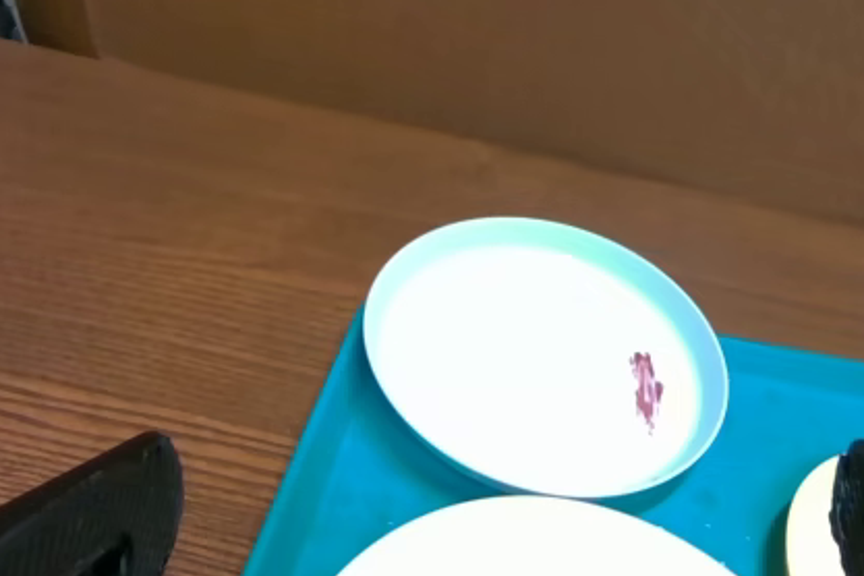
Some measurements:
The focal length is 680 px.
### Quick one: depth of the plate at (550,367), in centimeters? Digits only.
35.4

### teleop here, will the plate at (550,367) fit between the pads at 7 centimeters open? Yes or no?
No

